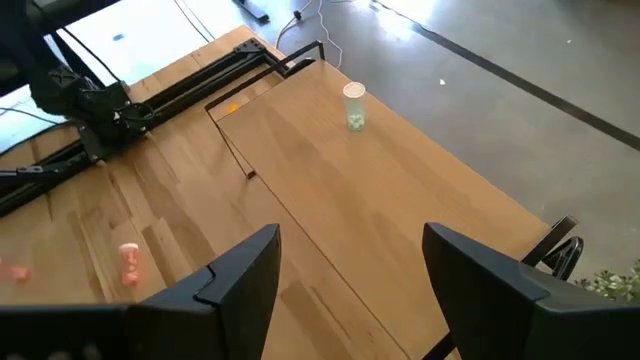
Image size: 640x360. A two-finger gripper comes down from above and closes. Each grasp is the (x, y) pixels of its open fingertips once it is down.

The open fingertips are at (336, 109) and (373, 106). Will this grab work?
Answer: Yes

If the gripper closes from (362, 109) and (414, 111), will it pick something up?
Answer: No

